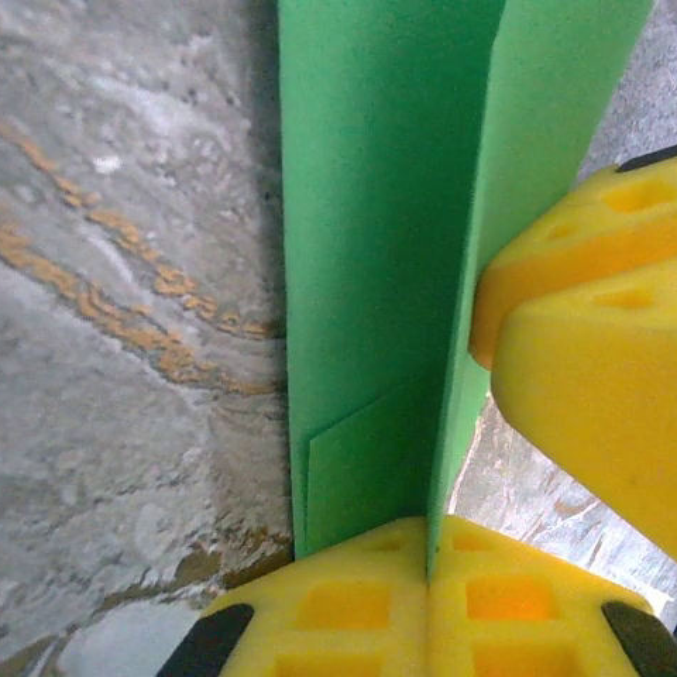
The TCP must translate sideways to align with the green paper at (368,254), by 0.007m left.
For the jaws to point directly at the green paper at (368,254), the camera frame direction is up.
